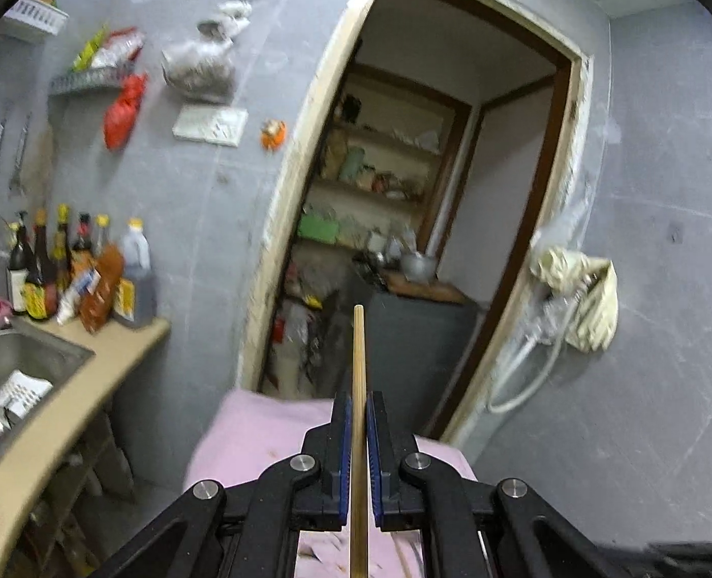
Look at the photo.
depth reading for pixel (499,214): 131.4 cm
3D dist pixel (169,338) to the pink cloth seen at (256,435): 44.8 cm
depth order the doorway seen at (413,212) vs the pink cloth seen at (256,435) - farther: The doorway
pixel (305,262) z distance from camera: 205.1 cm
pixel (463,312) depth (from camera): 124.0 cm
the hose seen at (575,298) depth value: 65.0 cm
